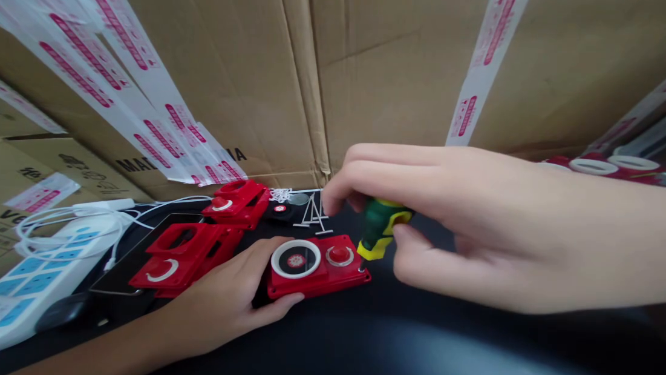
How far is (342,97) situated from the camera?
300 mm

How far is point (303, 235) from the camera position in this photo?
32.2cm

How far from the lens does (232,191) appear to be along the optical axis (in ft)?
1.102

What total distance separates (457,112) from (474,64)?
79 mm

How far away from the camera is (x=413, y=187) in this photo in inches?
3.04

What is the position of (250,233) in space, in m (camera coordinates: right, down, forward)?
(-0.144, 0.107, 0.321)

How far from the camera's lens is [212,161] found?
1.140ft

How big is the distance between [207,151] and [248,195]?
0.409 feet

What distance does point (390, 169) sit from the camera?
0.279 feet

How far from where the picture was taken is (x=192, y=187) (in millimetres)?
388

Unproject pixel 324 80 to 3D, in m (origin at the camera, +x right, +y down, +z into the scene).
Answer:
(-0.012, -0.201, 0.278)

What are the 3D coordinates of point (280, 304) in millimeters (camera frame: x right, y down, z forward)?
(-53, 157, 183)

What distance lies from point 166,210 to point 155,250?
198 mm

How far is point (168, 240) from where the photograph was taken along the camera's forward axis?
251 millimetres

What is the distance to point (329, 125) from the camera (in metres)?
0.330

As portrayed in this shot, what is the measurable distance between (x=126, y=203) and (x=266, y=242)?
1.342 ft
